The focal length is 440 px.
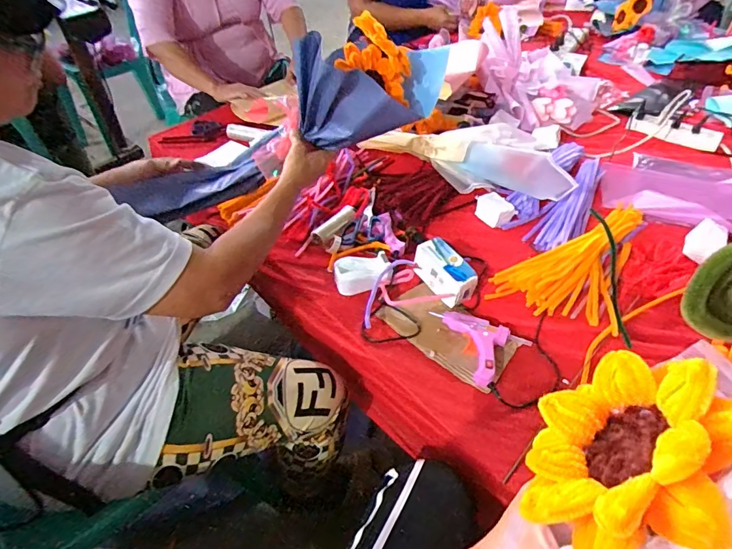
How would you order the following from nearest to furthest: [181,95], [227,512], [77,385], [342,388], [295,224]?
1. [77,385]
2. [342,388]
3. [295,224]
4. [227,512]
5. [181,95]

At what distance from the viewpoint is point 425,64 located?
764mm

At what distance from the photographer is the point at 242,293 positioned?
1.444 meters

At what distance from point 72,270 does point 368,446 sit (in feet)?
2.695

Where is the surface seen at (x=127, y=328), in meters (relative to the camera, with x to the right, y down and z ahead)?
(-0.324, 0.073, 0.603)

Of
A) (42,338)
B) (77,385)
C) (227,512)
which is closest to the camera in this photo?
(42,338)

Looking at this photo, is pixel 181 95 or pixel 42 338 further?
pixel 181 95

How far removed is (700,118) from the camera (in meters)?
1.078

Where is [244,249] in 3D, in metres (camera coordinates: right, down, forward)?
(-0.167, -0.035, 0.610)

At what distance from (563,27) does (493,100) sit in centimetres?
69.7

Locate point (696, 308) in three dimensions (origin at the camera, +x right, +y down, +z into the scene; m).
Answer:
(0.124, 0.013, 0.166)

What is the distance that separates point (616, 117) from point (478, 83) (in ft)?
1.231

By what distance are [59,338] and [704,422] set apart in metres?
0.589

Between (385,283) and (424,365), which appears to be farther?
(385,283)

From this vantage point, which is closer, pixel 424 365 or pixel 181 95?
pixel 424 365

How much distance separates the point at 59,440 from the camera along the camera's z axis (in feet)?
1.797

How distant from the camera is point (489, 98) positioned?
112.7cm

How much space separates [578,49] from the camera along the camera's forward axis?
149.8cm

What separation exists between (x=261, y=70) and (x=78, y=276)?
1224 mm

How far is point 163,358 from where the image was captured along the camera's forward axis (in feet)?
2.101

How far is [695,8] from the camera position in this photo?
57.29 inches

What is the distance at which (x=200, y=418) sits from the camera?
61.9 centimetres

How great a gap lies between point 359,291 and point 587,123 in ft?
2.718
